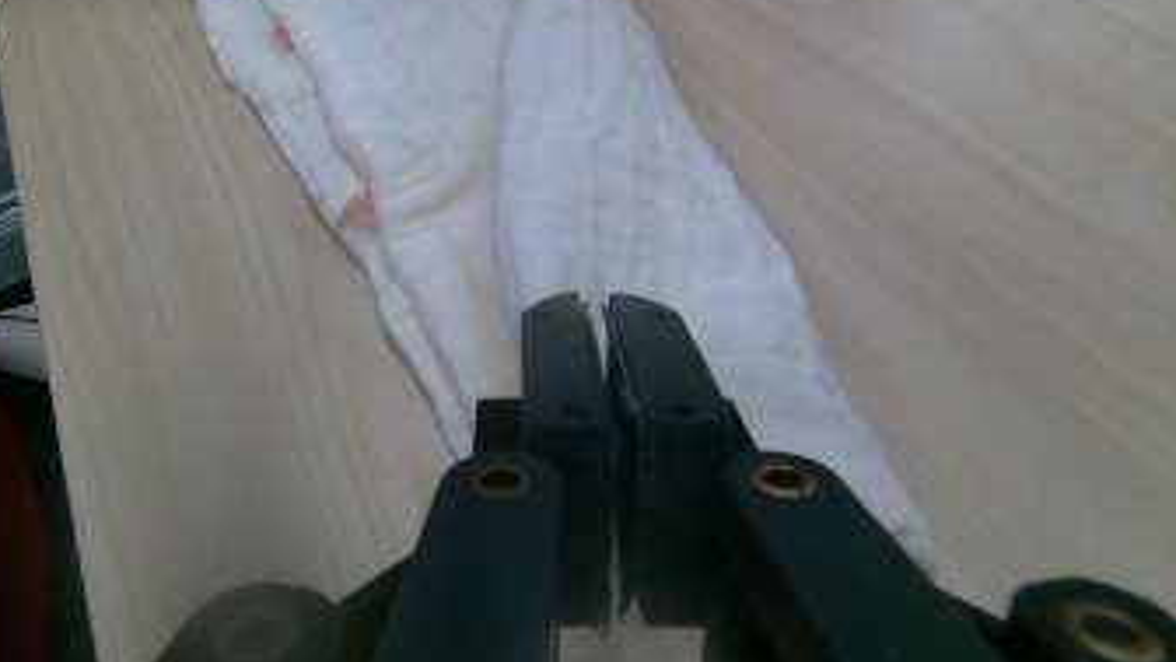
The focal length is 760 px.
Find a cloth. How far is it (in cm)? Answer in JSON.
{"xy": [432, 43], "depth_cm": 23.1}
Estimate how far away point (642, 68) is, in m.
0.204
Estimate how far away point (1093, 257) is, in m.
0.165
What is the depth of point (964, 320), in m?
0.160
